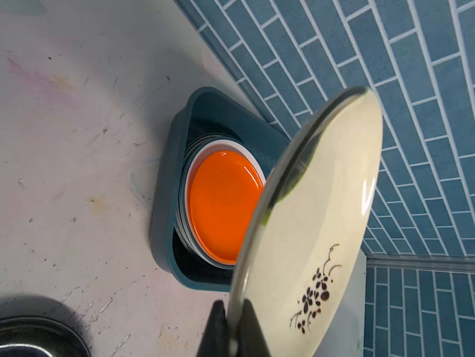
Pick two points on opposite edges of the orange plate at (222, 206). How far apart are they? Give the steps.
Real size ≈ 14.5 cm
Edges: (200, 248), (236, 151)
Size in pixels = √((236 − 200)² + (248 − 151)²) = 103 px
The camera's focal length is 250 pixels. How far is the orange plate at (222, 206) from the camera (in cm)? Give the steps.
Distance from the camera = focal length × real size / size in pixels = 250 × 14.5 / 103 = 35.2 cm
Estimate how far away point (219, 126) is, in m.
0.439
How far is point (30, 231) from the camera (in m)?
0.248
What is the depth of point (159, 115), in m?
0.378
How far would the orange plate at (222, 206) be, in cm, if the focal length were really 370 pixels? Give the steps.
Distance from the camera = focal length × real size / size in pixels = 370 × 14.5 / 103 = 52.1 cm
